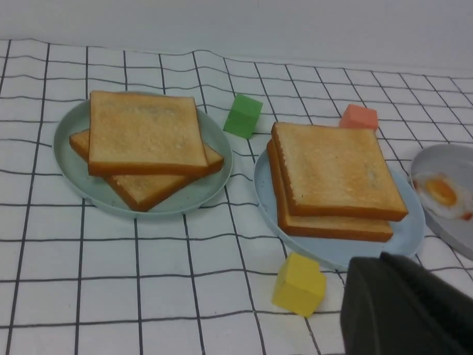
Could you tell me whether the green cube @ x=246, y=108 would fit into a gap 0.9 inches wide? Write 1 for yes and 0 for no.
0
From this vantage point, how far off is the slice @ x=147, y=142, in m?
0.46 metres
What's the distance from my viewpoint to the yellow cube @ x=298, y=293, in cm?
39 centimetres
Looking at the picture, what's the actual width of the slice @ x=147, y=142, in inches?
4 inches
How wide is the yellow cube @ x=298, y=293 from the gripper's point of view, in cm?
4 centimetres
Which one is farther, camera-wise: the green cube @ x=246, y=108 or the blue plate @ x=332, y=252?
the green cube
